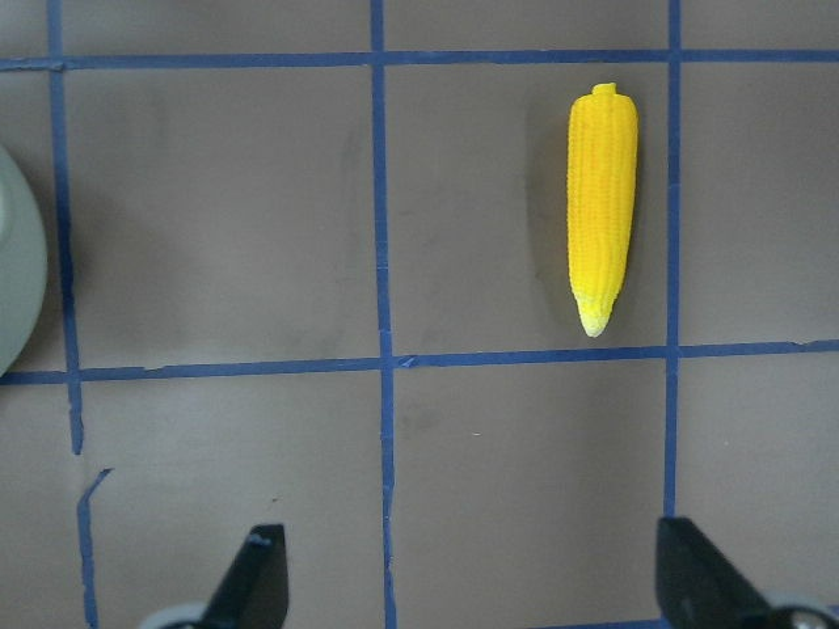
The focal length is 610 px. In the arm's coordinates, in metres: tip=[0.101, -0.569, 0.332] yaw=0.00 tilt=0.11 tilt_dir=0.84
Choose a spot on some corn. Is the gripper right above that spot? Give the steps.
Corn: at (604, 117)
Spot straight below the gripper: (412, 378)
Error right in the picture ≈ 0.140 m
Error up in the picture ≈ 0.191 m
Picture right, in the arm's axes = (cos(yaw), sin(yaw)) = (cos(0.00), sin(0.00)) = (1.000, 0.000)
Picture up, in the arm's axes = (-sin(yaw), cos(yaw)) = (0.000, 1.000)
Move = error right · picture right + error up · picture up = 0.140 · (1.000, 0.000) + 0.191 · (0.000, 1.000) = (0.140, 0.191) m
New position = tip + move = (0.101, -0.569) + (0.140, 0.191) = (0.241, -0.378) m
Distance to move = √(0.140² + 0.191²) = 0.237 m
Lined up (within 0.02 m)? 0.237 ≥ 0.02, so no
